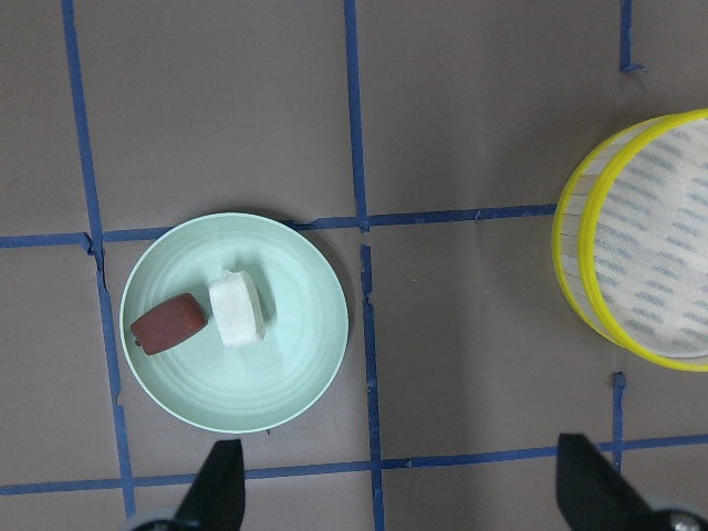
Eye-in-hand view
1. Can you tell how far the surface at [89, 207] is from the camera, in cm? Tell me briefly.
The depth at the surface at [89, 207] is 46.3 centimeters.
2. How far does the surface at [409, 147] lie from the point of view of this shot, in cm? Tell me briefly.
The surface at [409, 147] is at a depth of 46.6 centimeters.
3. Compute the depth of the surface at [410, 461] in camera coordinates. Answer in cm. Tell me briefly.
The surface at [410, 461] sits 50.8 centimeters from the camera.
4. Not the pixel distance, the real one: how far is the surface at [45, 168] from the surface at [410, 461], in cm? Answer in a sentence.
The distance from the surface at [45, 168] to the surface at [410, 461] is 43.7 centimeters.
5. Depth reading at the surface at [672, 381], in cm? Answer in a sentence.
Looking through the camera, the surface at [672, 381] is about 50.6 centimeters away.
